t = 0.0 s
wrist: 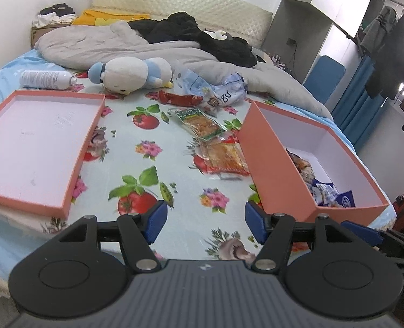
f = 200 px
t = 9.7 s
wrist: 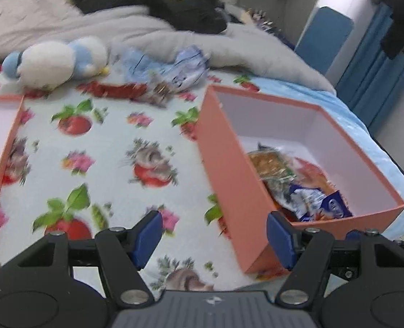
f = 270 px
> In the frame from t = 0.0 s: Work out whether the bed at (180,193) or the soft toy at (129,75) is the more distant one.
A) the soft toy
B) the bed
A
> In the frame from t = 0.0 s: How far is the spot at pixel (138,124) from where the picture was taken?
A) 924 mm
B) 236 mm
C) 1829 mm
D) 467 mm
D
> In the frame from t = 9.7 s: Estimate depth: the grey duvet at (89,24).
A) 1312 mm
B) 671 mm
B
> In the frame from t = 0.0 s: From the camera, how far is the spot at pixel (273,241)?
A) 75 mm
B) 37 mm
A
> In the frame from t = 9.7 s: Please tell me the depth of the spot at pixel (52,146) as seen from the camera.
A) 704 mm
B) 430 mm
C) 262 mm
B
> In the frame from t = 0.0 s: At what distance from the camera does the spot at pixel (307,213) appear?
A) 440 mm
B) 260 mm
B
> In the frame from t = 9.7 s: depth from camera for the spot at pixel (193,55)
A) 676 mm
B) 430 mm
A
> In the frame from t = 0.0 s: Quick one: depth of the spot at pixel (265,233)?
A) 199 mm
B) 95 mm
B
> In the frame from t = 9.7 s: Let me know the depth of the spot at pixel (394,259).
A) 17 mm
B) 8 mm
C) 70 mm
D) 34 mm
C
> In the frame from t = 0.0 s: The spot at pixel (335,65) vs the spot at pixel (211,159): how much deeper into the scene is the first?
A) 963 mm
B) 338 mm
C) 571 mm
A
